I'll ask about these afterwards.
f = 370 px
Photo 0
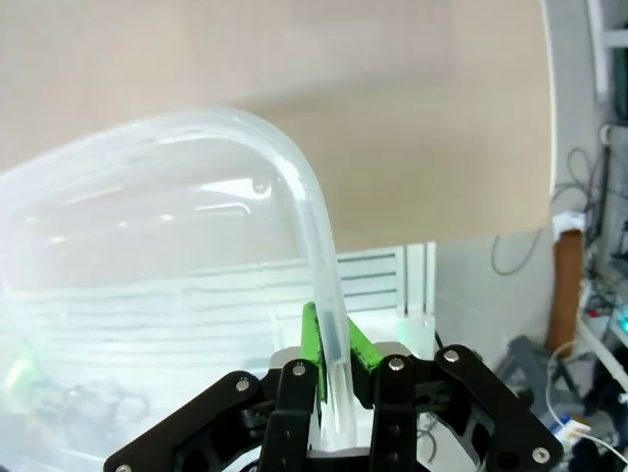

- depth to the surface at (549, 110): 299 mm
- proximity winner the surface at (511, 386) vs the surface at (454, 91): The surface at (454, 91)
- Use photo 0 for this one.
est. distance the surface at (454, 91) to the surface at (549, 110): 106 mm
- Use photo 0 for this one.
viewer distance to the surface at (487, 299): 1406 mm
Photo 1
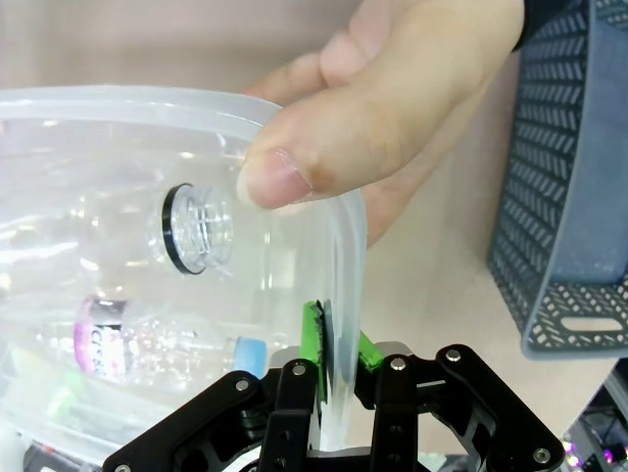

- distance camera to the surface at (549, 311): 294 mm
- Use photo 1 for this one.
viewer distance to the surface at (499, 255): 310 mm
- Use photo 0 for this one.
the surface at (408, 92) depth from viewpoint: 300 mm
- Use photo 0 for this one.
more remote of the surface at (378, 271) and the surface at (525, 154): The surface at (378, 271)
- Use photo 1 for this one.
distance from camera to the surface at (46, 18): 274 mm
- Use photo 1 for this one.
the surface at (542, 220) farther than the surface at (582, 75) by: 60 mm
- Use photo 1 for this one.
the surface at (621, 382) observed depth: 1045 mm
